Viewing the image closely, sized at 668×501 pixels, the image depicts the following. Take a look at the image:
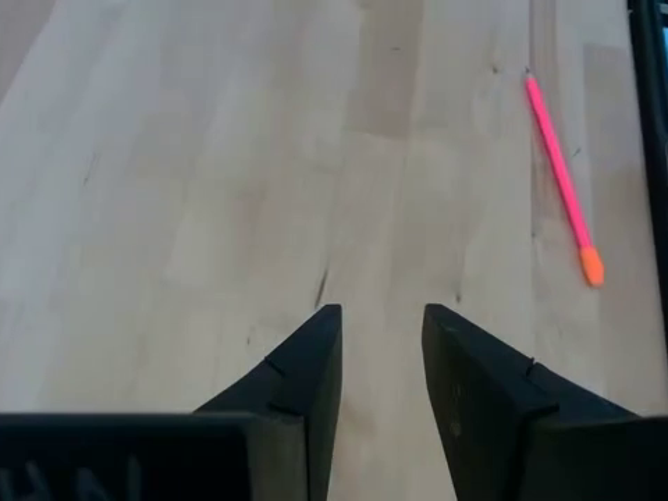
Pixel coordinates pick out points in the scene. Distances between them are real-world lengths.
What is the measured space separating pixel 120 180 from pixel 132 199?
1.7 centimetres

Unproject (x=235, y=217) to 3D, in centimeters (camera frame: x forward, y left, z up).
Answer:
(29.9, 6.5, 2.2)

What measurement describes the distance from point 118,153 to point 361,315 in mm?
197

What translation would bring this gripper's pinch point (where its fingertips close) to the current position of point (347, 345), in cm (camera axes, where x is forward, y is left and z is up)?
(16.6, 0.4, -3.8)

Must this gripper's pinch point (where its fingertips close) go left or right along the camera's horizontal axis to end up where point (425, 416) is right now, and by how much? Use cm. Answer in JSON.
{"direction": "right", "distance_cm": 4.2}

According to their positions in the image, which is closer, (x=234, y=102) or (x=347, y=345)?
(x=347, y=345)

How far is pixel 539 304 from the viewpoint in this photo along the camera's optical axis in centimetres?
29.7

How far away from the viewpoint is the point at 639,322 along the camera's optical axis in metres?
0.300

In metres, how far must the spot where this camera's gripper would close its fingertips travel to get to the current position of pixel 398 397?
0.173

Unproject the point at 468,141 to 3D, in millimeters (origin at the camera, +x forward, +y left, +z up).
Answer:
(339, -101, 82)

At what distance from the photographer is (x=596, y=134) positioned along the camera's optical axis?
1.165 feet

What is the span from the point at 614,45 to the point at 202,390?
0.439 meters

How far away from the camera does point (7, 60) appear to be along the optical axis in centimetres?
32.6

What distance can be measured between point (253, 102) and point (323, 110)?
2.03 inches

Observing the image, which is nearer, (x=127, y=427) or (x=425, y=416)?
(x=127, y=427)

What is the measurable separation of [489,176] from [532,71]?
0.115m

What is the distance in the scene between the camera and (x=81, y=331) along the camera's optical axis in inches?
10.38

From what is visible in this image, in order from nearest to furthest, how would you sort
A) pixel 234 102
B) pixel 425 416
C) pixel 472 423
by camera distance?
pixel 472 423 < pixel 425 416 < pixel 234 102

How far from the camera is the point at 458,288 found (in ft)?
0.969

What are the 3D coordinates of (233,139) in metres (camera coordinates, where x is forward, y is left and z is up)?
(0.321, 0.071, 0.078)

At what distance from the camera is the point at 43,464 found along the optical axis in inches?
1.43

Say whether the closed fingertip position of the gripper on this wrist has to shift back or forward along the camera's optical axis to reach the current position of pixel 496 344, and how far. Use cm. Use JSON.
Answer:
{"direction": "back", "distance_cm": 2.7}

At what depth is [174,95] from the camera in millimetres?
329

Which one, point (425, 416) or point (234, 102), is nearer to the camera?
point (425, 416)

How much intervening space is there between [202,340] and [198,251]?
57 mm

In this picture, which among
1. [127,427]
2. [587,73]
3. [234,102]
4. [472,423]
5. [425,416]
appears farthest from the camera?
[587,73]

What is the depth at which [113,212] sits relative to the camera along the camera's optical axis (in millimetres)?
292
